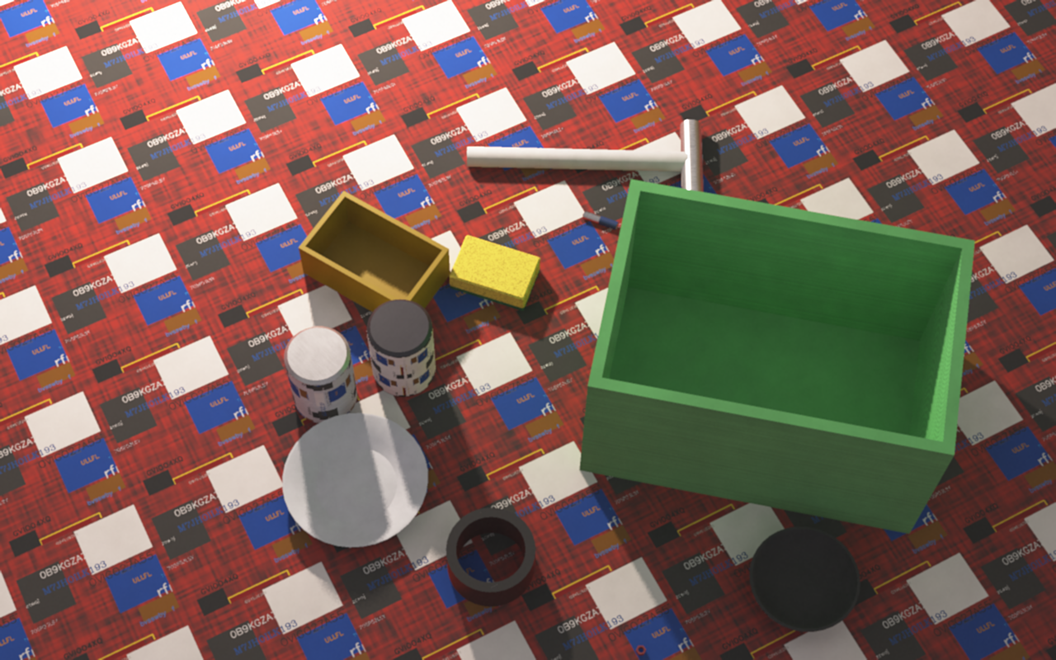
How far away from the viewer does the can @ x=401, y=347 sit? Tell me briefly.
That's 6.4 ft.

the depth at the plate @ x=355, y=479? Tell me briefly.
Close to 6.5 ft.

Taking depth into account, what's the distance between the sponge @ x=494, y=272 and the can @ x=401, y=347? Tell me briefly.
Estimated: 0.6 ft.

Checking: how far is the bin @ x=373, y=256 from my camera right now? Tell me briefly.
I'd estimate 6.9 ft.

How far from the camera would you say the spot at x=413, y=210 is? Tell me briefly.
I'd say 7.1 ft.

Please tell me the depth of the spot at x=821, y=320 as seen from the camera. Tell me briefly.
Looks like 6.8 ft.

